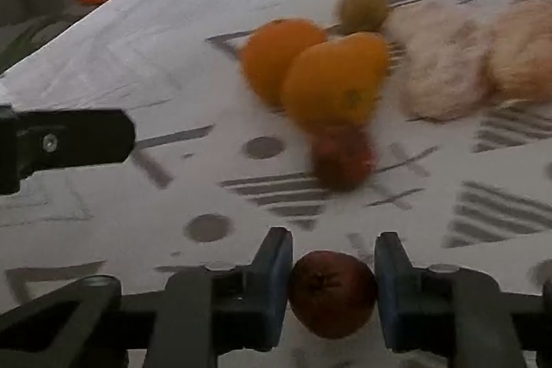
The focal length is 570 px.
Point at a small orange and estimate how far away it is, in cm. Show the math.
Location: (267, 55)
Edges: (251, 89), (301, 19)
Apparent span = sqrt((301 - 251)^2 + (89 - 19)^2) = 86 px
Actual span ≈ 3.8 cm
Depth = focal length * actual span / apparent span = 570 * 3.8 / 86 = 25.2 cm
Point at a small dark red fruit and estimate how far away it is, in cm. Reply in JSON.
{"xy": [331, 289], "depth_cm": 11.7}
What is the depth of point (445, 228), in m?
0.185
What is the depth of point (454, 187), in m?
0.199
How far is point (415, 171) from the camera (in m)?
0.209
